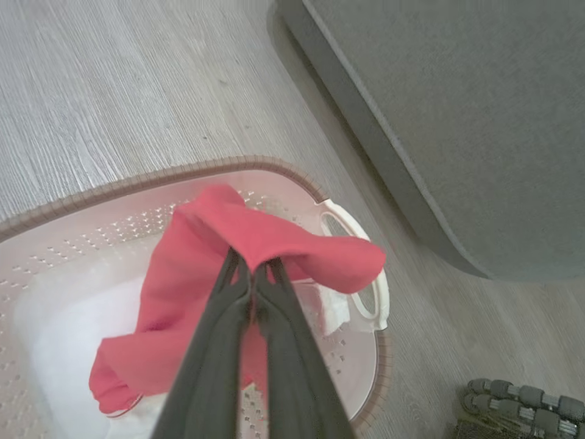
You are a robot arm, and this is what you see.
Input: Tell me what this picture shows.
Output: A gripper holds a piece of red fabric over a pale perforated basket on a wood-look floor, with a large grey piece of furniture beside it.
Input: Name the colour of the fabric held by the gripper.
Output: Pinkish red
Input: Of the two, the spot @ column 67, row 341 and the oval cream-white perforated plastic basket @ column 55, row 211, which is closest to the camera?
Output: The oval cream-white perforated plastic basket is closest.
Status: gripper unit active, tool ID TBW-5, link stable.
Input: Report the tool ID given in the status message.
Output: The tool ID is TBW-5.
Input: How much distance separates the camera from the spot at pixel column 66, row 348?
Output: About 9.4 inches from the camera.
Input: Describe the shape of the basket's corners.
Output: The basket's corners are rounded.
